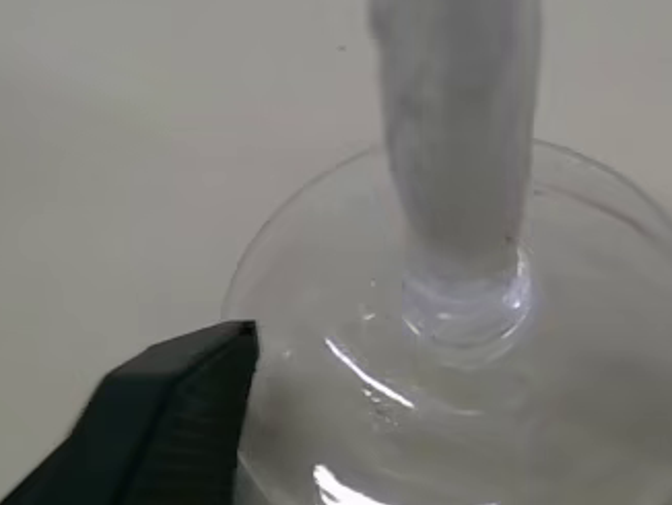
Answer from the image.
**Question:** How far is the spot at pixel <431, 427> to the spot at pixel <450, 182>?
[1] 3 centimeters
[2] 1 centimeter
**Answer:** [1] 3 centimeters

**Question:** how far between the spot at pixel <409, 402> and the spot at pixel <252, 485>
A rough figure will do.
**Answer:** 2 centimeters

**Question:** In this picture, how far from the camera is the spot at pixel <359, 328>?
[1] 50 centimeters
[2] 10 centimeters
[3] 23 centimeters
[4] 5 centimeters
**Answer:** [2] 10 centimeters

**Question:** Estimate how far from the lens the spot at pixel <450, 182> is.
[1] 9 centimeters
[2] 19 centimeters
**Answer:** [1] 9 centimeters

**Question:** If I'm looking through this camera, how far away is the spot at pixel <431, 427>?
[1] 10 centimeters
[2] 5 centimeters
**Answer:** [1] 10 centimeters

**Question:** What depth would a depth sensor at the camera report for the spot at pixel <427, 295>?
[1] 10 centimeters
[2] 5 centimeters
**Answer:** [1] 10 centimeters

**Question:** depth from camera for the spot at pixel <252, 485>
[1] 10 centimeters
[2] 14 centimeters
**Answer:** [1] 10 centimeters

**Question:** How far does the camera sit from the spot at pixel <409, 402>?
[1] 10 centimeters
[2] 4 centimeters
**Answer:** [1] 10 centimeters

